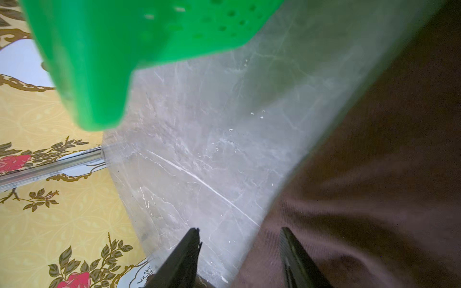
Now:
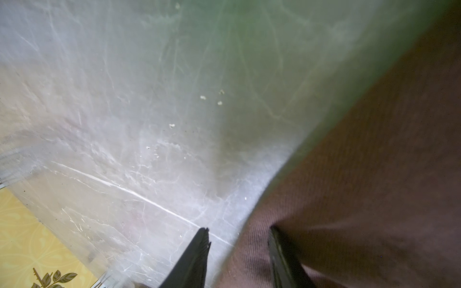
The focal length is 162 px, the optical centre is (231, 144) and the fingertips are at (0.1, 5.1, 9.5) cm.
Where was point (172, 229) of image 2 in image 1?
[216, 208]
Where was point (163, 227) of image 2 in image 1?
[210, 207]
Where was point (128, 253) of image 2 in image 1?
[177, 230]
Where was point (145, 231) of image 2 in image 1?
[196, 209]
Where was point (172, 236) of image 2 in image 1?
[215, 215]
